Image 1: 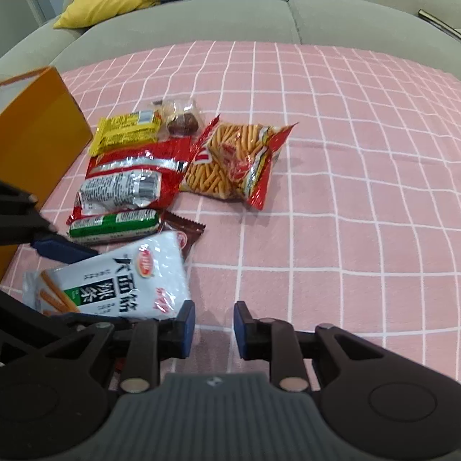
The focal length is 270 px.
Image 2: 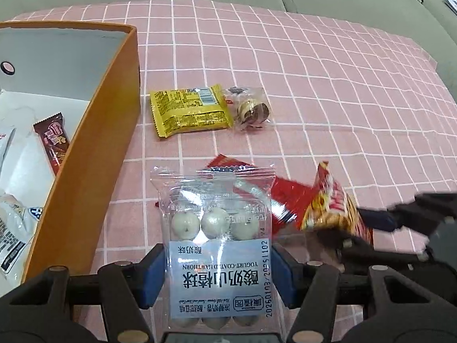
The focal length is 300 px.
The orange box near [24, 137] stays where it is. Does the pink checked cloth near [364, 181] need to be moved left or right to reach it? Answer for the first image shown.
left
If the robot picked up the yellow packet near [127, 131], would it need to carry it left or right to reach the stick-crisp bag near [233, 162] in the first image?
right
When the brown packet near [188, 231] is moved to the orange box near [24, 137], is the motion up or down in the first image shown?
up
